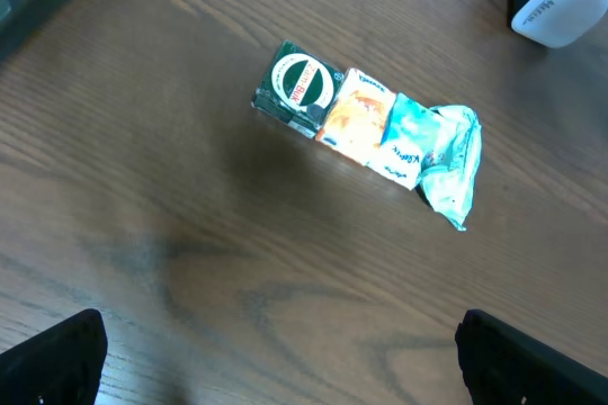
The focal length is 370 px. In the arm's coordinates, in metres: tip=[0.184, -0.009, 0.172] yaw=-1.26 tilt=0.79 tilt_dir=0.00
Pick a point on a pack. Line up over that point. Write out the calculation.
Pack: at (367, 127)
Spot straight below the gripper: (201, 317)
Gap right in the picture ≈ 0.125 m
Gap up in the picture ≈ 0.154 m
Picture right, in the arm's axes = (cos(yaw), sin(yaw)) = (cos(-1.26), sin(-1.26)) = (0.306, -0.952)
Picture up, in the arm's axes = (-sin(yaw), cos(yaw)) = (0.952, 0.306)
Move = gap right × picture right + gap up × picture up = 0.125 × (0.306, -0.952) + 0.154 × (0.952, 0.306) = (0.185, -0.072) m
Goal = tip + move = (0.184, -0.009) + (0.185, -0.072) = (0.369, -0.081) m
Distance to move = √(0.185² + (-0.072)²) = 0.199 m
Already lined up (within 0.02 m)? 0.199 ≥ 0.02, so no
